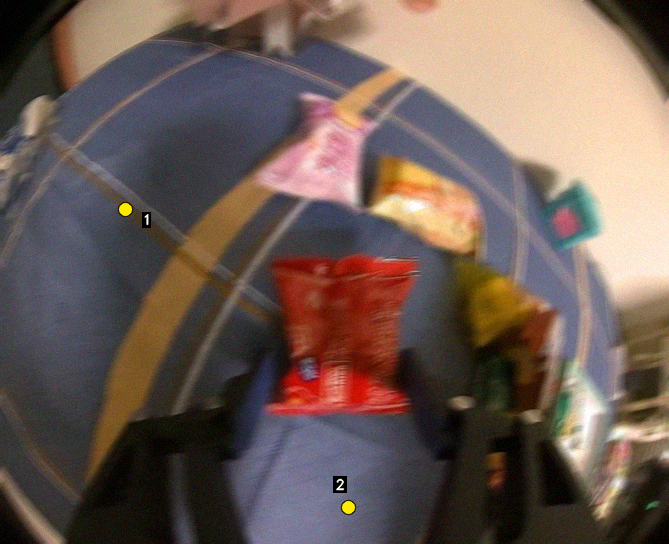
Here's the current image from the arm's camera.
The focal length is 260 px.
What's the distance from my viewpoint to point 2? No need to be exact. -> 4 in
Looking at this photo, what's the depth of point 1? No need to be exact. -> 5 in
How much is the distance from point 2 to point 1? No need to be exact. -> 9 in
